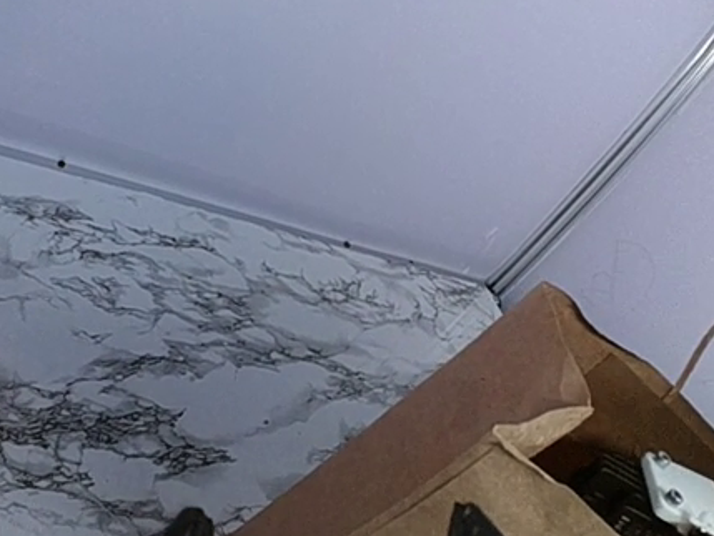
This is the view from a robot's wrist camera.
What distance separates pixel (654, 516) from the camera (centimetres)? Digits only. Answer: 17.3
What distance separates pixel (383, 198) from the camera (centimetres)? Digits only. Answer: 78.6
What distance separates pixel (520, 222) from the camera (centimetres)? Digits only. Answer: 92.7
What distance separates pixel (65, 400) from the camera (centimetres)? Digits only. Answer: 37.6
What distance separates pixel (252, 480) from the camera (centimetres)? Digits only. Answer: 42.9
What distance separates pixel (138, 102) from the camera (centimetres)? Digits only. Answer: 55.8
